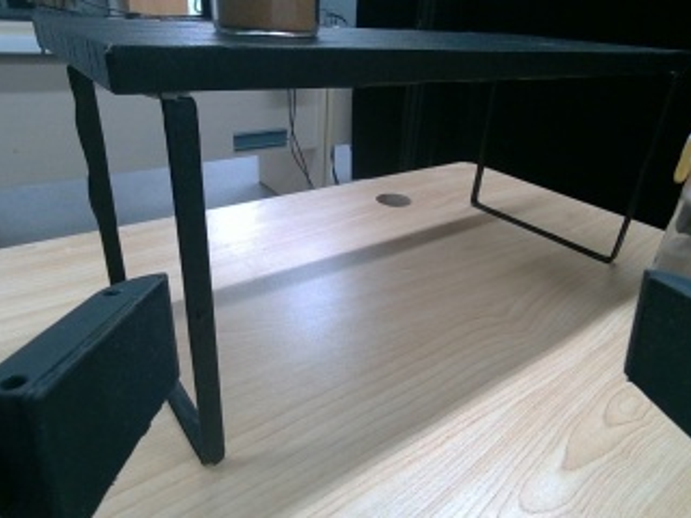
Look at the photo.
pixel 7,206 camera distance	226.0 centimeters
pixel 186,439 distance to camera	32.4 centimeters
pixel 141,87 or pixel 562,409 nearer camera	Pixel 141,87
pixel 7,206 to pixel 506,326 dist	256.2 centimeters
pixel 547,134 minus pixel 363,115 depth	-68.7 centimeters
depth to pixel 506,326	45.0 centimeters
